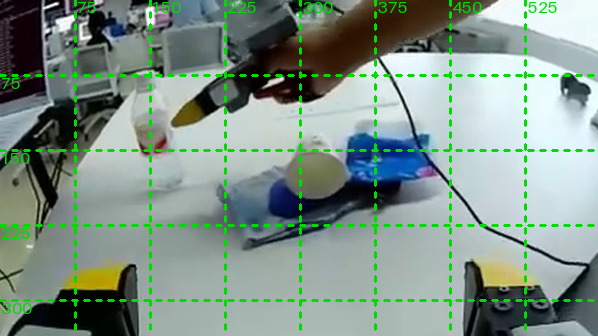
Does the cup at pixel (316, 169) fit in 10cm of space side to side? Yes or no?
Yes
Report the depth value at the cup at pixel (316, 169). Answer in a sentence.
That's 37.2cm.
